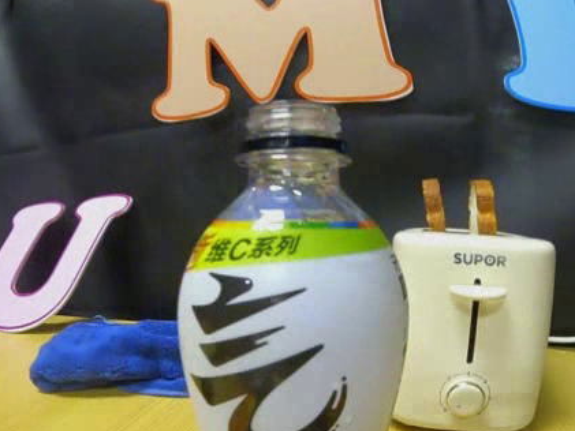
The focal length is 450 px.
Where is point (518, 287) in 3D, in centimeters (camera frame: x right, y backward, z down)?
(16.2, -27.3, 4.8)

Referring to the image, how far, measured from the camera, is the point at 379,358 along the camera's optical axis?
98 mm

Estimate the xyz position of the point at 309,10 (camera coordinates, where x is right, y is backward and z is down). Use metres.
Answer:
(0.029, -0.583, -0.352)

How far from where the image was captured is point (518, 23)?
0.489 meters

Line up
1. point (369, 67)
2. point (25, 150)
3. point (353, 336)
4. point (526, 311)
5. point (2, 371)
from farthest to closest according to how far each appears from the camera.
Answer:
point (25, 150) → point (369, 67) → point (2, 371) → point (526, 311) → point (353, 336)

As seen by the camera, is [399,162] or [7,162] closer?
[399,162]

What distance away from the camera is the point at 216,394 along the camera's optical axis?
96 mm

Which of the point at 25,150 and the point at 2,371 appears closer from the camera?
the point at 2,371

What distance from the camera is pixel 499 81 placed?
0.508 meters

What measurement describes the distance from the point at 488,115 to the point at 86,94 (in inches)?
24.05

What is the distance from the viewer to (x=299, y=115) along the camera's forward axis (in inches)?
4.62

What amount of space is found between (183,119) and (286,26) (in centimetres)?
21.8

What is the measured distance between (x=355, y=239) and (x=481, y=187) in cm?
32.2

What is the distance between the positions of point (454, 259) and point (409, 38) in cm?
40.8

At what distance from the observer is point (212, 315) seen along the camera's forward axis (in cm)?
9.7

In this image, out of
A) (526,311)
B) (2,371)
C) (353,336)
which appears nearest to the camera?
(353,336)

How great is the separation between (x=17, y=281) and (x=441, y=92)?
746 millimetres

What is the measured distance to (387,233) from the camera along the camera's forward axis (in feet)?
1.861

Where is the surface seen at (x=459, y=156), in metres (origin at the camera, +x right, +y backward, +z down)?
(0.216, -0.532, -0.097)

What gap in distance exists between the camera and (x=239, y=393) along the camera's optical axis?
93mm

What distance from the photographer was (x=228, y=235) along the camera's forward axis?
105mm

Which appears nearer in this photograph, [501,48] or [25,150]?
[501,48]

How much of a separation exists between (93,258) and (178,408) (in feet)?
1.324
